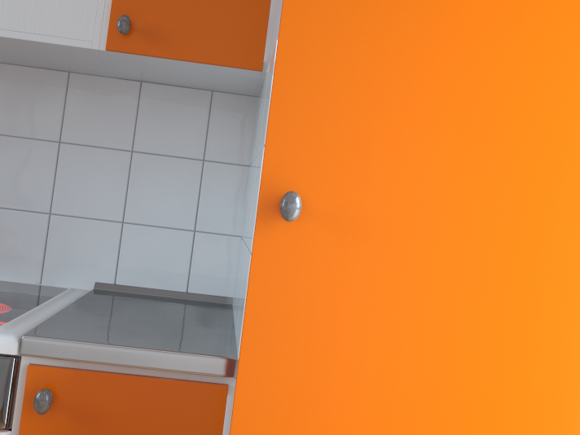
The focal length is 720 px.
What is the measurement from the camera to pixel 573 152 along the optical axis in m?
0.98

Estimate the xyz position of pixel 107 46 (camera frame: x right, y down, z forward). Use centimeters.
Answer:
(-39, -36, 150)

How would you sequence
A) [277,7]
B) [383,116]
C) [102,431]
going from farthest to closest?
1. [277,7]
2. [102,431]
3. [383,116]

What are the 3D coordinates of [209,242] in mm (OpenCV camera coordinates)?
(-210, 65, 1888)

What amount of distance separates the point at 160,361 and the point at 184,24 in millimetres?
719

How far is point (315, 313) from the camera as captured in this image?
98 centimetres

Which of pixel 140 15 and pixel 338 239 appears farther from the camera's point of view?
pixel 140 15

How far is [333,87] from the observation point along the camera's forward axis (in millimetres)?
973

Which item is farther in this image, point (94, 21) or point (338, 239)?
point (94, 21)

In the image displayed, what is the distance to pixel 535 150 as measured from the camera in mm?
976

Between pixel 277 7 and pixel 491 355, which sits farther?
pixel 277 7

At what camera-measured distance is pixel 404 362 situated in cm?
98

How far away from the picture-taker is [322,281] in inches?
38.4

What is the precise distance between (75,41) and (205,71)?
0.29 metres

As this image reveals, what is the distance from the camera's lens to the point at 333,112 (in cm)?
97

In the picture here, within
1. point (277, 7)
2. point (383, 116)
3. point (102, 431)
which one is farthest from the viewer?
point (277, 7)

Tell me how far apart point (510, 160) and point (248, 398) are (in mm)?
475

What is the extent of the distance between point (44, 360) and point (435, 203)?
0.70 m

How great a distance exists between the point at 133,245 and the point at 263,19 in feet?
2.28

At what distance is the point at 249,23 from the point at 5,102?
0.72 metres

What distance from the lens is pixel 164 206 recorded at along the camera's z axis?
1.88 m

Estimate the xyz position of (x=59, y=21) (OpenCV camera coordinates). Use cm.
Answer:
(-49, -42, 151)

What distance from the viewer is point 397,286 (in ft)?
3.20
